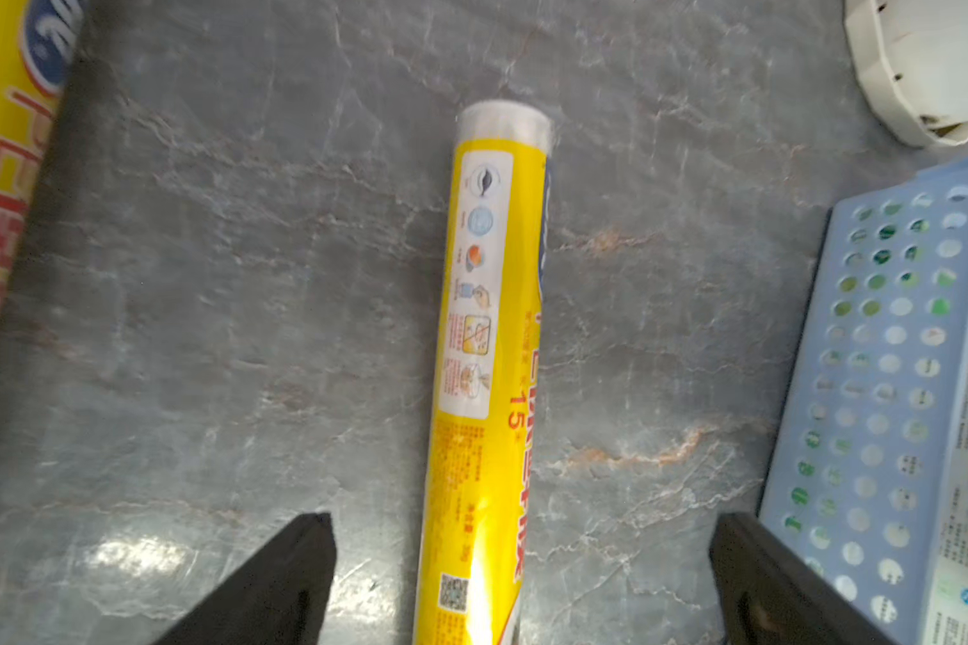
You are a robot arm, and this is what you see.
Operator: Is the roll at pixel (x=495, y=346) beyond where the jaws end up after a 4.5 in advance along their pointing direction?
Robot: no
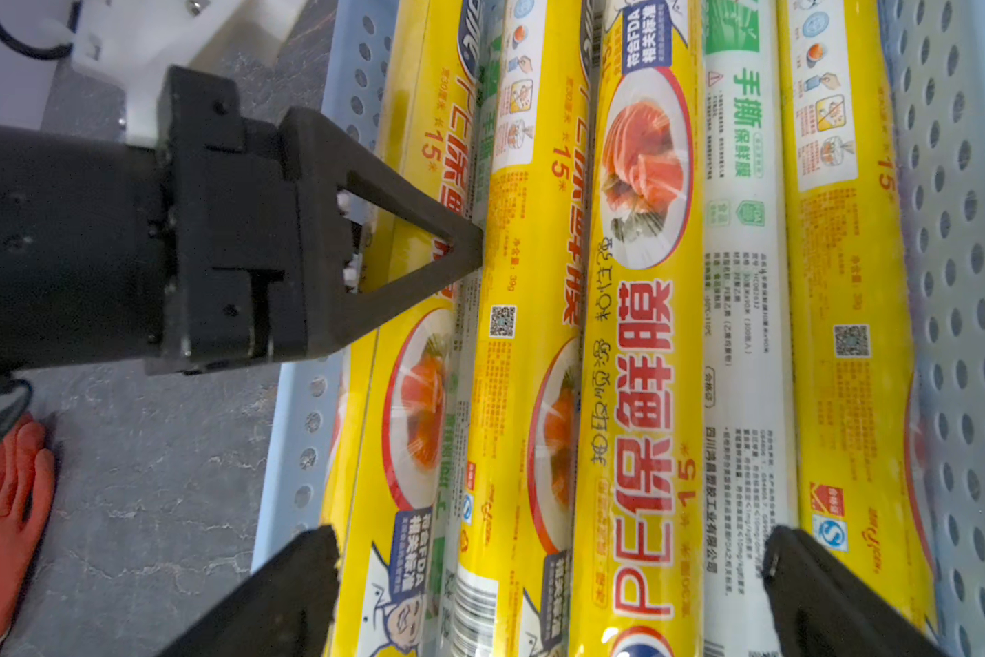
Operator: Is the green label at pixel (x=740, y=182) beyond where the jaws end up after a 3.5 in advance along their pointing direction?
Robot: yes
